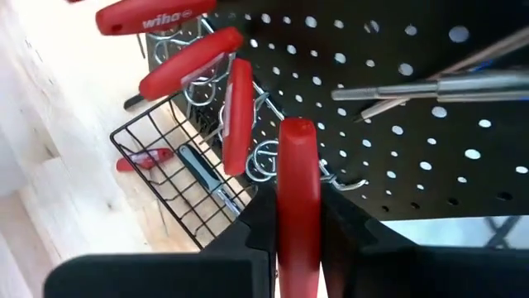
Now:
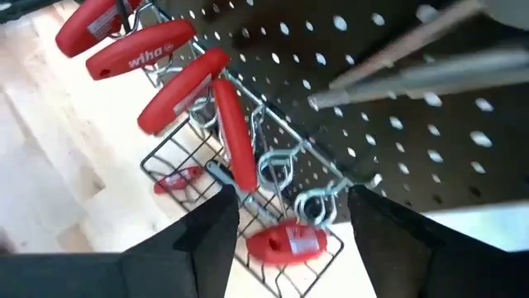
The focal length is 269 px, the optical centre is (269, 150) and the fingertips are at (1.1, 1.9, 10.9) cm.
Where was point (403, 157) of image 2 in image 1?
[394, 163]
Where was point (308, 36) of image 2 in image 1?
[334, 34]
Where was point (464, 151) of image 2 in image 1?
[453, 162]
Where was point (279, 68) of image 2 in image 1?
[292, 60]
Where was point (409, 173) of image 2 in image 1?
[395, 179]
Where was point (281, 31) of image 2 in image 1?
[306, 24]
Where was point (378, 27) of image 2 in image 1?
[408, 37]
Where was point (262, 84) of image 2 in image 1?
[266, 73]
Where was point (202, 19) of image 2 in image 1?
out of view
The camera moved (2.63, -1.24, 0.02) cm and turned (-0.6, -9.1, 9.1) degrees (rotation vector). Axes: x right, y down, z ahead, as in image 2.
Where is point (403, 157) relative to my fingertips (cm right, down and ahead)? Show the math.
Same point in image 1: (394, 163)
Lens distortion: small
Without the rotation = (394, 163) rotated by (0.6, 9.1, -9.1) degrees = (451, 136)
Parallax in x = 451 - 403 = 48 px
Pixels from centre = 451 - 269 = 182 px
Depth = (focal length * move right - pixels from centre * move ahead) / parallax = (269 * 2.63 - 182 * 0.02) / 48 = (707.47 - 3.64) / 48 = 703.83 / 48 = 14.7 cm
Right of the camera = (x - centre x) * depth / focal length = (403 - 269) * 14.7 / 269 = 7.3 cm
Down from the camera = (y - centre y) * depth / focal length = (157 - 150) * 14.7 / 269 = 0.4 cm
From the fingertips = (right, down, depth) - fingertips = (7.3, 0.4, 14.7) - (1.1, 1.9, 10.9) = (6.2, -1.5, 3.8) cm
Between the fingers? no
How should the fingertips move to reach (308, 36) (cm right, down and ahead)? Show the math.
Same point in image 1: (334, 34)
Lens distortion: small
Without the rotation = (334, 34) rotated by (0.6, 9.1, -9.1) degrees = (361, 12)
Parallax in x = 361 - 308 = 53 px
Pixels from centre = 361 - 269 = 92 px
Depth = (focal length * move right - pixels from centre * move ahead) / parallax = (269 * 2.63 - 92 * 0.02) / 53 = (707.47 - 1.84) / 53 = 705.63 / 53 = 13.3 cm
Right of the camera = (x - centre x) * depth / focal length = (308 - 269) * 13.3 / 269 = 1.9 cm
Down from the camera = (y - centre y) * depth / focal length = (36 - 150) * 13.3 / 269 = -5.6 cm
From the fingertips = (right, down, depth) - fingertips = (1.9, -5.6, 13.3) - (1.1, 1.9, 10.9) = (0.8, -7.5, 2.4) cm
Between the fingers? no
